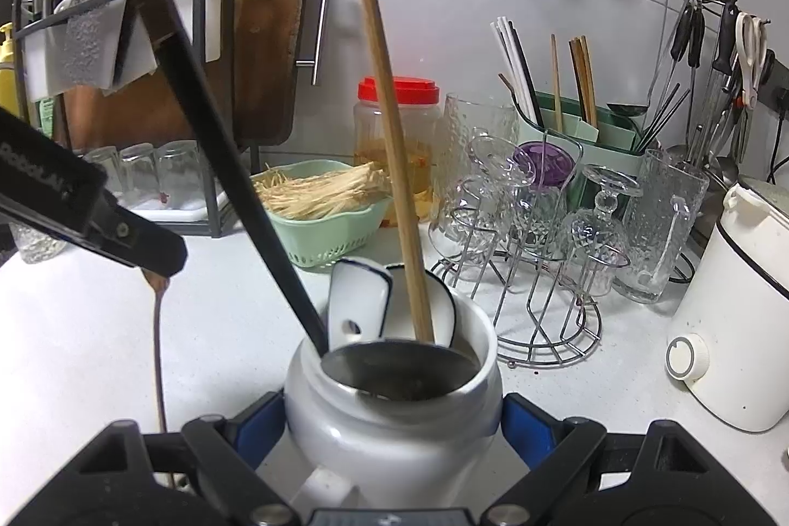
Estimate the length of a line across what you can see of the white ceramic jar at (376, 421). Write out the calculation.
True size ≈ 6.5 cm
Endpoints: (299, 447), (501, 382)
Apparent size = √((501 - 299)² + (447 - 382)²) = 212 px
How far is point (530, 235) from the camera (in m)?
0.346
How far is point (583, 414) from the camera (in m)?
0.264
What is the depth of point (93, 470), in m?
0.060
